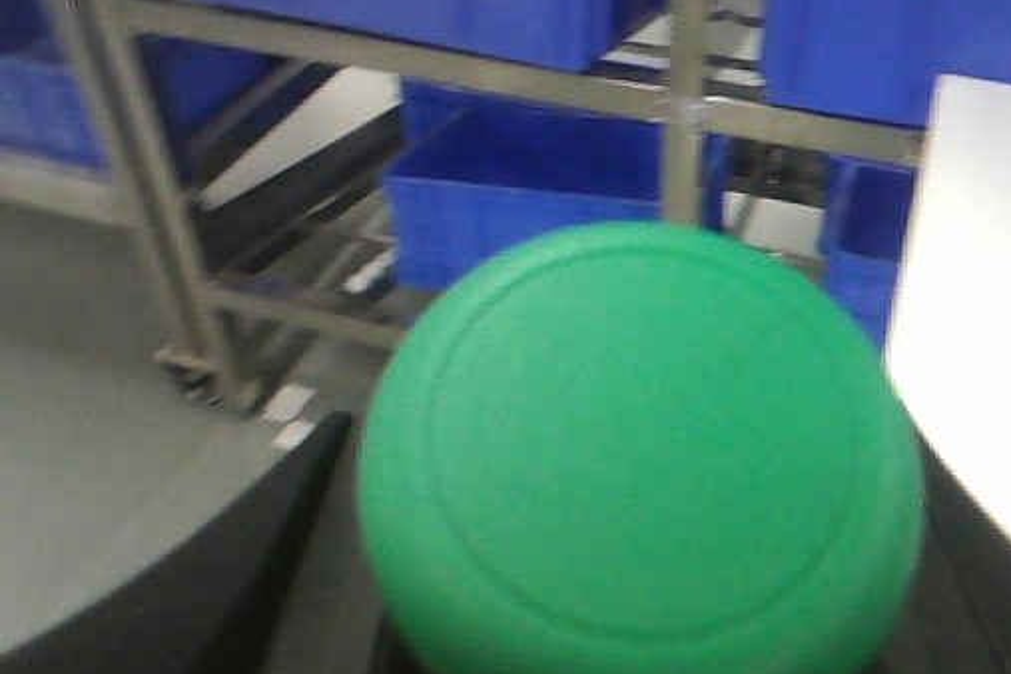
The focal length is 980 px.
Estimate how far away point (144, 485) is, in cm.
137.9
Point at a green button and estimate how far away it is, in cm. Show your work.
Position in the image: (639, 477)
Edges: (357, 483), (922, 483)
Size in the image = 922 - 357 = 565 px
Real size ≈ 4.4 cm
Distance from the camera = focal length × real size / size in the image = 980 × 4.4 / 565 = 7.6 cm
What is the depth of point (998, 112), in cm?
75.5
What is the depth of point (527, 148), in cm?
154.7
